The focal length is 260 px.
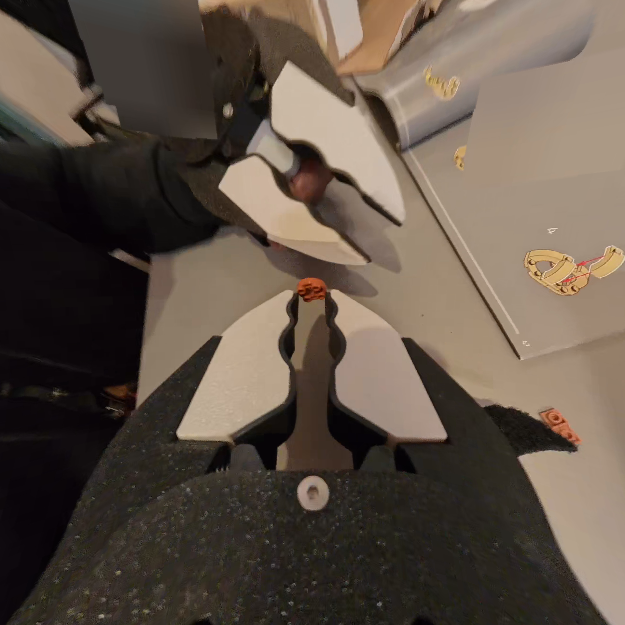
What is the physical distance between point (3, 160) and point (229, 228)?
0.650ft

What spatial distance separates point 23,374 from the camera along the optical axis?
194mm

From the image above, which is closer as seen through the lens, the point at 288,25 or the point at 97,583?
the point at 97,583

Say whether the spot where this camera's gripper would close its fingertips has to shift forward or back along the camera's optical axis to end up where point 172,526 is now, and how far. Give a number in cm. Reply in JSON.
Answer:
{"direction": "back", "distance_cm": 9.9}

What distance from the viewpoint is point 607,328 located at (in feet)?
0.447

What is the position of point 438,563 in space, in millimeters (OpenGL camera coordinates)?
(20, -40, -42)

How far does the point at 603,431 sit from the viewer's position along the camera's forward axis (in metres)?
0.126

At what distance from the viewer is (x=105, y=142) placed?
0.270 meters

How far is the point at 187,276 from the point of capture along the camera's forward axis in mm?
289

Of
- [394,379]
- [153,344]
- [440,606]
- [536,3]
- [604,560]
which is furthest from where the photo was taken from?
[153,344]

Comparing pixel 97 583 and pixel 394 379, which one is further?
pixel 394 379

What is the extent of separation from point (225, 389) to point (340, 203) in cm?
21.0

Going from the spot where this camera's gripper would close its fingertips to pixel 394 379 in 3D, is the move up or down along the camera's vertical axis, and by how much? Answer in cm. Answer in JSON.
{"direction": "down", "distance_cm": 3.0}

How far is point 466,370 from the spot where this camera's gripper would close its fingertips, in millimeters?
104

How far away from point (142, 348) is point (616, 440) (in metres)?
0.361

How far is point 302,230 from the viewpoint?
133 millimetres

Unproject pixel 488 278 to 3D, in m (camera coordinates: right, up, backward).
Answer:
(0.112, 0.022, -0.167)

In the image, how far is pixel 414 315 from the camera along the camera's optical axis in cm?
18.0

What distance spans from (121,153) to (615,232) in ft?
1.274

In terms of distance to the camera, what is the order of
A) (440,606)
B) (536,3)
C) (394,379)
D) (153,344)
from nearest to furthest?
(440,606)
(394,379)
(536,3)
(153,344)

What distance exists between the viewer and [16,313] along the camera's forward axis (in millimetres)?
199

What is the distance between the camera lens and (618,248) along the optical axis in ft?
0.478

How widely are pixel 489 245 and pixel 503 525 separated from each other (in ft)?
0.558

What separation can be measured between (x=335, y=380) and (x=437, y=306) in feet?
0.417

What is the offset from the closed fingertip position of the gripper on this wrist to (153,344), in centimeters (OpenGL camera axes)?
(-16.6, -4.3, -13.0)

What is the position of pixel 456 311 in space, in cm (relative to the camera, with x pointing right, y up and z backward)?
(9.4, 0.1, -17.0)

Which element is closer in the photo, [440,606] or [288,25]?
[440,606]
